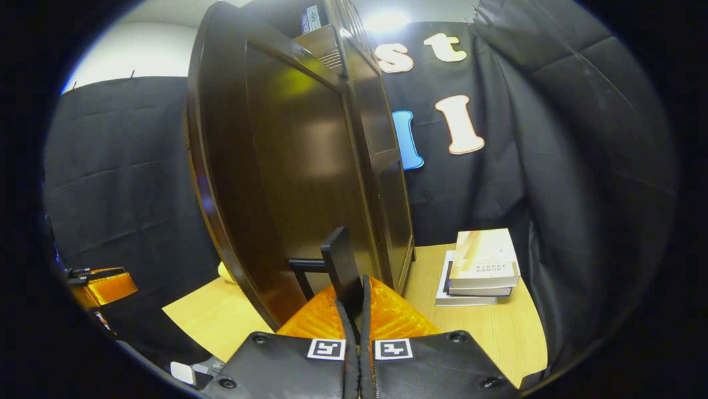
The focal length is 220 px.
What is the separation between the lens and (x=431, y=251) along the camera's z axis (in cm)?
75.2

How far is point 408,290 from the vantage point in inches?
21.89

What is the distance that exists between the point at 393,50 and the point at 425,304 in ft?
4.21

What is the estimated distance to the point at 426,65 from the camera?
2.749 ft

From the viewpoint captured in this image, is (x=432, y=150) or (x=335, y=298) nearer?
(x=335, y=298)

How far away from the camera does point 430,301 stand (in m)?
0.48

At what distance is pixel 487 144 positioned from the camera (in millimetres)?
790

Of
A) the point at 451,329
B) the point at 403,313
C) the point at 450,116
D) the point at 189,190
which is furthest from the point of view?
the point at 189,190

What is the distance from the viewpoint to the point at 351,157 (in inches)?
11.64

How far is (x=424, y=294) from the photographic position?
1.712 ft

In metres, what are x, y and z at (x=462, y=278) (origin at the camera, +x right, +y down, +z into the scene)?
(0.240, 0.204, 0.404)

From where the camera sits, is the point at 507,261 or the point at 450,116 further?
the point at 450,116

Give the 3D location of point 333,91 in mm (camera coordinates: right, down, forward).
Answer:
(-29, -164, 253)

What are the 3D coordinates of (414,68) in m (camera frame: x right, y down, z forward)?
(0.309, -0.754, 0.863)

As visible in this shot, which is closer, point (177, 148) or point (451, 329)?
point (451, 329)

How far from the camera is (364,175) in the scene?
1.092ft

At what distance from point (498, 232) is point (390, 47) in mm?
1132

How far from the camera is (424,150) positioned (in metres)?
0.92

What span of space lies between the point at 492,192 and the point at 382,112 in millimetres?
681

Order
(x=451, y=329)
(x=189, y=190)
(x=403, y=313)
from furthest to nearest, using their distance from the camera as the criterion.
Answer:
(x=189, y=190) > (x=451, y=329) > (x=403, y=313)

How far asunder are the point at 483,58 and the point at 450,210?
3.007 feet

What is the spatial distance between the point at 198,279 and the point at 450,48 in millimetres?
2137

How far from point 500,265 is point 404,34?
1.31 m
